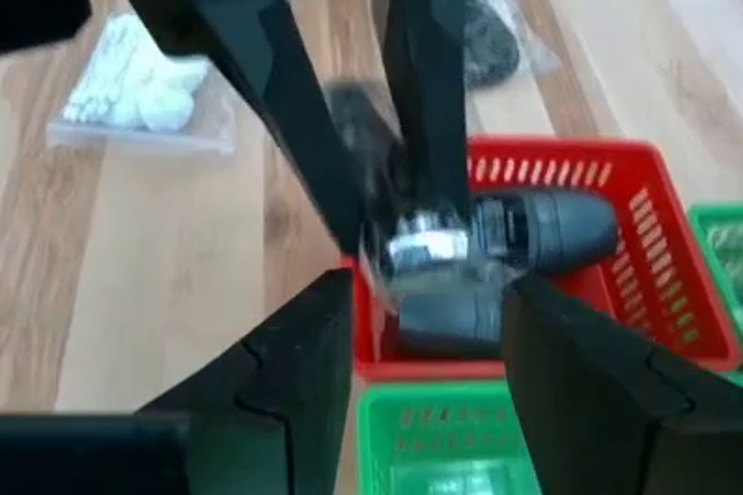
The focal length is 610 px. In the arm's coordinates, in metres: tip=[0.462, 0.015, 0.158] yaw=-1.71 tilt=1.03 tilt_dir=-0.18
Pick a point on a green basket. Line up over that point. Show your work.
Green basket: pixel (447, 471)
Going straight down, the gripper lands at: (430, 290)
Offset right in the image ≈ 0.033 m
Offset up in the image ≈ 0.009 m (measured in the arm's xy plane; from this camera angle, the point appears below the landing spot)
Image right, in the arm's axes = (cos(yaw), sin(yaw)) = (cos(-1.71), sin(-1.71)) = (-0.139, -0.990)
Image up, in the arm's axes = (-sin(yaw), cos(yaw)) = (0.990, -0.139)
Move = offset right · image right + offset up · image up = 0.033 · (-0.139, -0.990) + 0.009 · (0.990, -0.139) = (0.004, -0.034) m
Goal = tip + move = (0.462, 0.015) + (0.004, -0.034) = (0.466, -0.019) m
Distance to move = √(0.004² + (-0.034)²) = 0.034 m
Lined up to begin with (within 0.02 m)? 0.034 ≥ 0.02, so no
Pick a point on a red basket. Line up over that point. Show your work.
Red basket: pixel (650, 286)
Going straight down, the gripper lands at: (430, 290)
Offset right in the image ≈ 0.129 m
Offset up in the image ≈ 0.084 m
Image right, in the arm's axes = (cos(yaw), sin(yaw)) = (cos(-1.71), sin(-1.71)) = (-0.139, -0.990)
Image up, in the arm's axes = (-sin(yaw), cos(yaw)) = (0.990, -0.139)
Move = offset right · image right + offset up · image up = 0.129 · (-0.139, -0.990) + 0.084 · (0.990, -0.139) = (0.065, -0.139) m
Goal = tip + move = (0.462, 0.015) + (0.065, -0.139) = (0.527, -0.124) m
Distance to move = √(0.065² + (-0.139)²) = 0.153 m
Lined up to begin with (within 0.02 m)? 0.153 ≥ 0.02, so no
